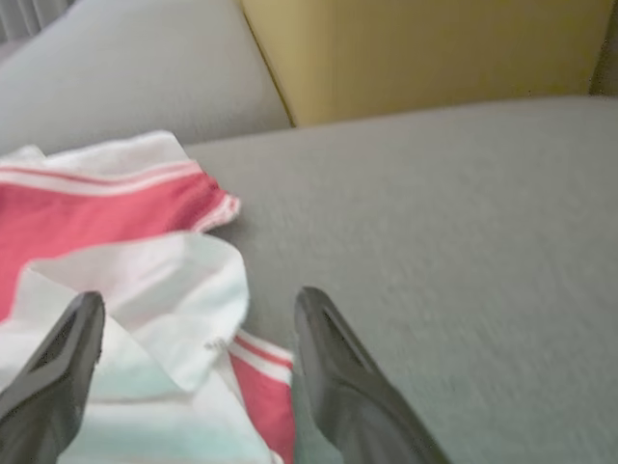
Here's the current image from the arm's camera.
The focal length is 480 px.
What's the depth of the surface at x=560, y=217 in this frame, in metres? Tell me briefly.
Somewhere near 0.290 m.
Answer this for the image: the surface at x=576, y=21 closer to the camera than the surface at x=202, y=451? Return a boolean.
False
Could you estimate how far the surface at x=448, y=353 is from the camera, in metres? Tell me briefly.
About 0.210 m from the camera.
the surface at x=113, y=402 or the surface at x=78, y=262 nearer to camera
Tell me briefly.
Closer: the surface at x=113, y=402
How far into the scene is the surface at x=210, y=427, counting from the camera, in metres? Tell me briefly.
Estimated at 0.154 m.
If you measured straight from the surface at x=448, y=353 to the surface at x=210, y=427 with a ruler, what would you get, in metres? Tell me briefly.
About 0.105 m.
